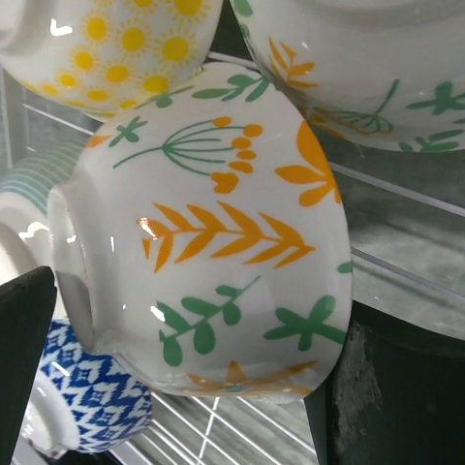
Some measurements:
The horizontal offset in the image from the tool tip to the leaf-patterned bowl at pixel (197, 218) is 0.7 cm to the right.
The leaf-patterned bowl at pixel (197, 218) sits 8.5 cm from the camera.
